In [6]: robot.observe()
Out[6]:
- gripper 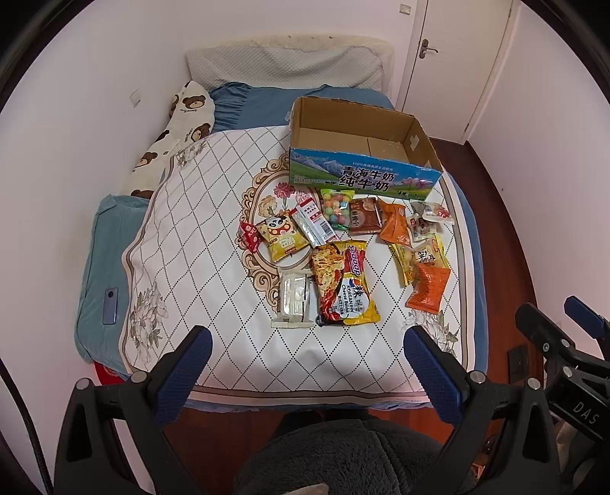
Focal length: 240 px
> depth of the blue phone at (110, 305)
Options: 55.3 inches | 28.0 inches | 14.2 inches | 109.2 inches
28.0 inches
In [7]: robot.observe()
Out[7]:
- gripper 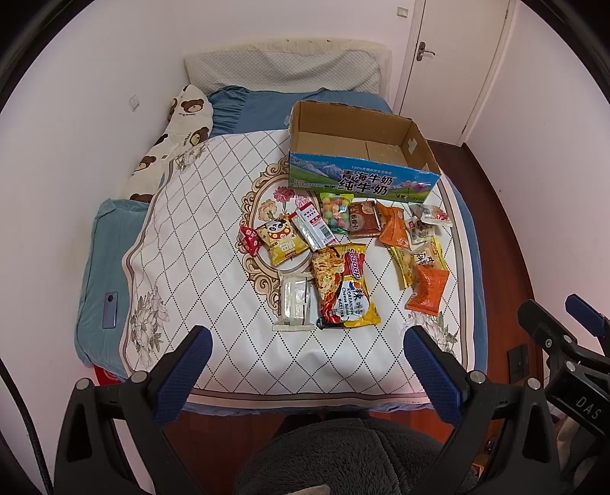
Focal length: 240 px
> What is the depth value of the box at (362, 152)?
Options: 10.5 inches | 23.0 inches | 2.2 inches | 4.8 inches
23.0 inches
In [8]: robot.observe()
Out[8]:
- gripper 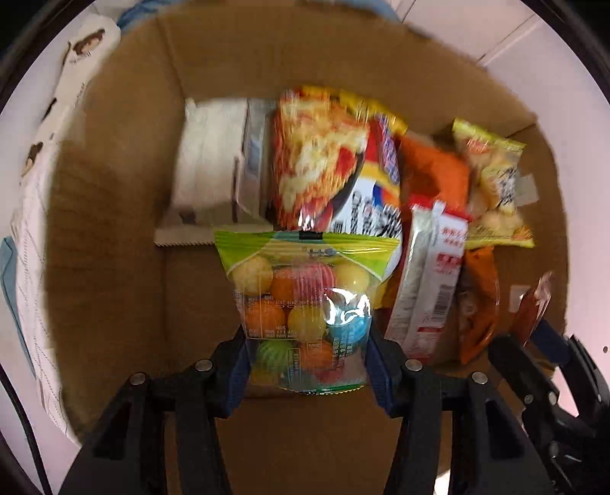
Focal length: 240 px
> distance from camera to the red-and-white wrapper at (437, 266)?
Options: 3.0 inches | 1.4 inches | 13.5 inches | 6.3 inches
6.3 inches
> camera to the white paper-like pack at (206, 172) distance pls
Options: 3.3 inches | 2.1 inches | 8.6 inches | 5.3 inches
5.3 inches
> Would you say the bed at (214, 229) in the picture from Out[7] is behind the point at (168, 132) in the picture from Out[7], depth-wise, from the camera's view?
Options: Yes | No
No
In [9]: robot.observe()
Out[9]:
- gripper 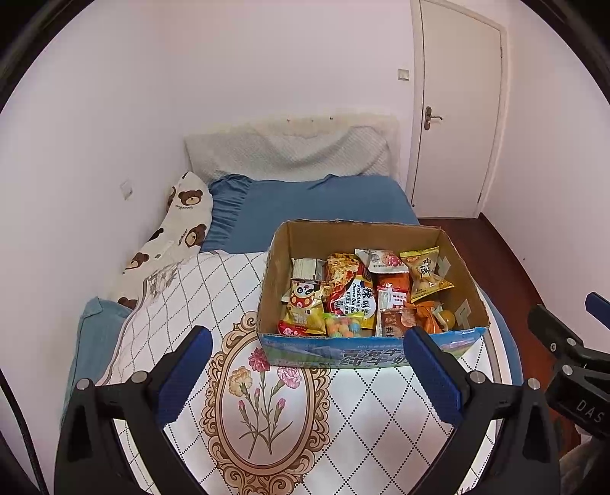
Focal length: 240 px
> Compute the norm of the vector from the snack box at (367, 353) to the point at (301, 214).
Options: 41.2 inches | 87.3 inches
41.2 inches
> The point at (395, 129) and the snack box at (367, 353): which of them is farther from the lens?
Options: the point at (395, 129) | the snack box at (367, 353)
the point at (395, 129)
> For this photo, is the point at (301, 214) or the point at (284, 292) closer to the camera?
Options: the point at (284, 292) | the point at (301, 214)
the point at (284, 292)
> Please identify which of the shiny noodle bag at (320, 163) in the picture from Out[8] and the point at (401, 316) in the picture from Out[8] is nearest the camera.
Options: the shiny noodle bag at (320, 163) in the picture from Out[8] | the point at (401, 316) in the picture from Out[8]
the shiny noodle bag at (320, 163) in the picture from Out[8]
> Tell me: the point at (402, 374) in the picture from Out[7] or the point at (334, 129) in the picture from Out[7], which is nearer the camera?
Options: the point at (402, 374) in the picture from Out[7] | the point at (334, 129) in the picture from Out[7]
the point at (402, 374) in the picture from Out[7]
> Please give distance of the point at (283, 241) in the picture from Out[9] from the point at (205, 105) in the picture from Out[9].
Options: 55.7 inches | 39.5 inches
55.7 inches
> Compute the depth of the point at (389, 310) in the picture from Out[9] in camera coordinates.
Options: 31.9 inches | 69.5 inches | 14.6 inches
14.6 inches
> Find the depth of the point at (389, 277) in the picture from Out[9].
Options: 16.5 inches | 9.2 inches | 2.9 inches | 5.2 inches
16.5 inches
